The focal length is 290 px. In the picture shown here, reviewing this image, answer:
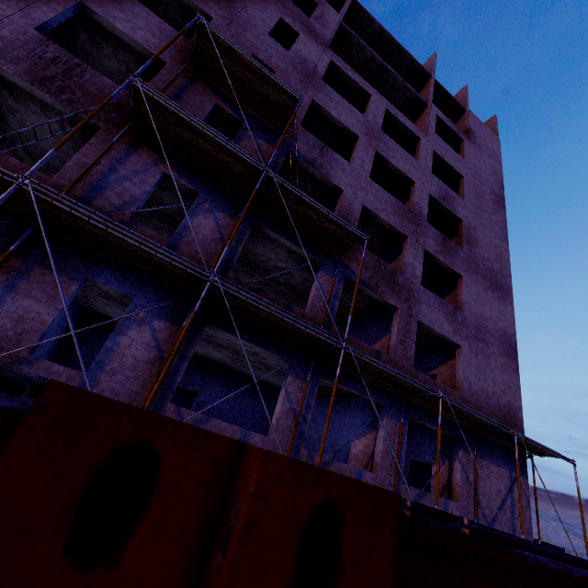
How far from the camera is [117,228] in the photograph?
246 inches

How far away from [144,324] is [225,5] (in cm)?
1451

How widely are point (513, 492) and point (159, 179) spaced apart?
18013 millimetres

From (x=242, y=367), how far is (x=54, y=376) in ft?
28.0

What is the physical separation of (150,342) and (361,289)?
26.0 ft

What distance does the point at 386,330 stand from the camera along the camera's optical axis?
42.8 feet

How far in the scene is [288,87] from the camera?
1051cm

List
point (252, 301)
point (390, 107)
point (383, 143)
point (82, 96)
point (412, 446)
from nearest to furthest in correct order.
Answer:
point (252, 301), point (82, 96), point (412, 446), point (383, 143), point (390, 107)

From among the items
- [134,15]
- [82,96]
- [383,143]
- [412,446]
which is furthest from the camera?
[383,143]

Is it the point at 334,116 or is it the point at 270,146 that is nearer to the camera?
the point at 270,146

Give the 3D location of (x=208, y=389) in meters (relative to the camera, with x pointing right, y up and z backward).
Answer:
(-4.48, -4.96, -15.32)

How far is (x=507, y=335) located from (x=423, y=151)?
1156cm

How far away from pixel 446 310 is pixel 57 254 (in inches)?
577

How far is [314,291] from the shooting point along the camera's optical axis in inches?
412

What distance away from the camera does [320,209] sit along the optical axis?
941 centimetres

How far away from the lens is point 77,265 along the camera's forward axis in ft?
23.7

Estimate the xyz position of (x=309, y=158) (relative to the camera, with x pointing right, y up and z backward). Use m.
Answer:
(0.64, 5.76, -12.50)

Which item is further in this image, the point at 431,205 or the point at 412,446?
the point at 431,205

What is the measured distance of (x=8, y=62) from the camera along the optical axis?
7895 millimetres

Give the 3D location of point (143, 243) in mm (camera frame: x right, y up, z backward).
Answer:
(-3357, 1119, -6570)

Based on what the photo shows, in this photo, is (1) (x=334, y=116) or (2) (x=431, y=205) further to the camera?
(2) (x=431, y=205)

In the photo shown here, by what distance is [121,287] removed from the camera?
7543 mm

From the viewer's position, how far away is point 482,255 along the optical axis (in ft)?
56.3
